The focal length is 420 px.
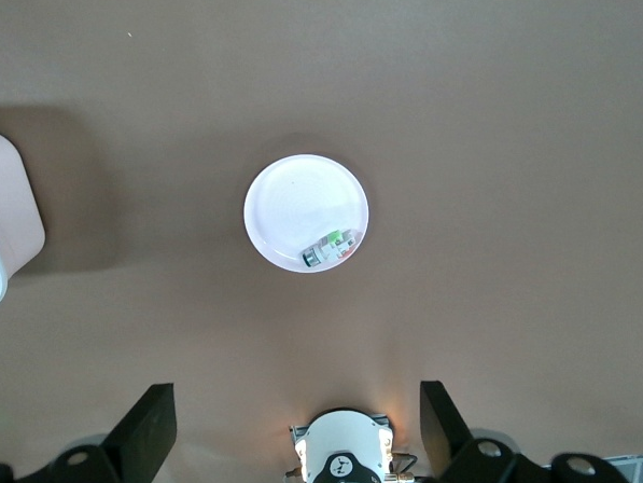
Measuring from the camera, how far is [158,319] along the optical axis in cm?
70.8

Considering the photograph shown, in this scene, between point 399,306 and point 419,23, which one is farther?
point 399,306

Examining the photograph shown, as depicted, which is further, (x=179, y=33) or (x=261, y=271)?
(x=261, y=271)

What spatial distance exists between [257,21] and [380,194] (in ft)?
0.948

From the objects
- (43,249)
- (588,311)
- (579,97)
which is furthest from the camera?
(588,311)

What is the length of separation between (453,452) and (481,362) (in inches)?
27.55

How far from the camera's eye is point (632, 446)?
82.6cm

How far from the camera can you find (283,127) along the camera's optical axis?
0.587 meters

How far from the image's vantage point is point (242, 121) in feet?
1.914

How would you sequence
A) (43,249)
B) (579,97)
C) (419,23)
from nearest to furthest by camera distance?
1. (419,23)
2. (579,97)
3. (43,249)

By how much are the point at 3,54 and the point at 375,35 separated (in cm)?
49.2

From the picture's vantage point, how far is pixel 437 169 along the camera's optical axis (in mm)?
609

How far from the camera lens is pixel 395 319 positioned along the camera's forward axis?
70.9cm

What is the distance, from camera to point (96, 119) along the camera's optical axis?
22.90 inches

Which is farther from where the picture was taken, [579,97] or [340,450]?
[340,450]

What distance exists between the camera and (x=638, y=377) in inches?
29.84

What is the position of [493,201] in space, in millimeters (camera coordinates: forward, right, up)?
(628, 262, 61)

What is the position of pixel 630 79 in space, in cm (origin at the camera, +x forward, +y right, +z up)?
(56.0, 42.4, 22.3)

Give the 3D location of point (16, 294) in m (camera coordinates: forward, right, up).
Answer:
(0.691, -0.506, -0.088)

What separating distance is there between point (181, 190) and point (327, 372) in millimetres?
403

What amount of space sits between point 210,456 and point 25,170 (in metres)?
0.617

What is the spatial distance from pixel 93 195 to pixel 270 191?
0.268 meters

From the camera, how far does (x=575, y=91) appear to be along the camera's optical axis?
0.566 m
